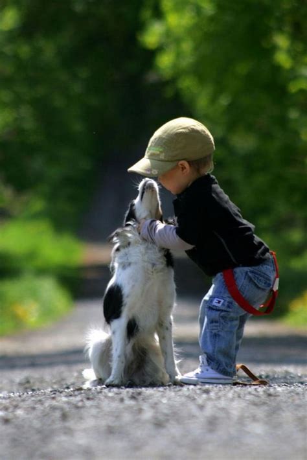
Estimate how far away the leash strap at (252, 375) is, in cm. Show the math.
Edges: (234, 381), (267, 384)
True span: about 22.8 cm
Span in pixels = sqrt((267 - 234)^2 + (384 - 381)^2) = 33 px
Focal length: about 2010 px
Depth = focal length * true span / span in pixels = 2010 * 22.8 / 33 = 1388.7 cm
